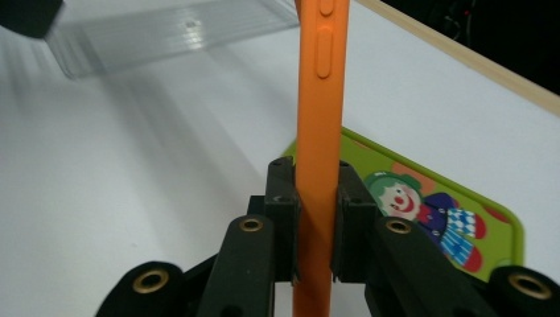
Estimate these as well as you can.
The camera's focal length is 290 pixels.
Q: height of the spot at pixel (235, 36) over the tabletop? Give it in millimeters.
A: 0 millimetres
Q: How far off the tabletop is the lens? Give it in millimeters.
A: 156 millimetres
